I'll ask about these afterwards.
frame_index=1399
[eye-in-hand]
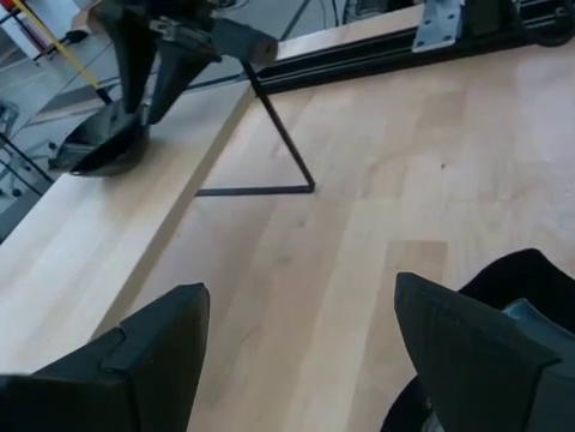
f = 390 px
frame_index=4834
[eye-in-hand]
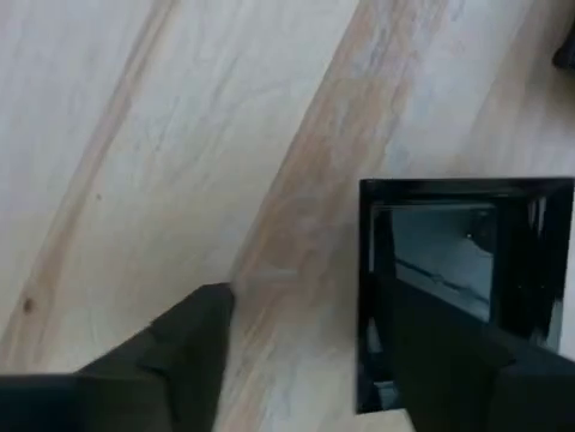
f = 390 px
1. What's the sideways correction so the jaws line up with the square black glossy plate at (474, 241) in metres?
right by 0.047
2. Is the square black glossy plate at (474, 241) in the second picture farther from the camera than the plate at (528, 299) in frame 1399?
No.
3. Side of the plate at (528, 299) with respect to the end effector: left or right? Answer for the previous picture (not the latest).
right
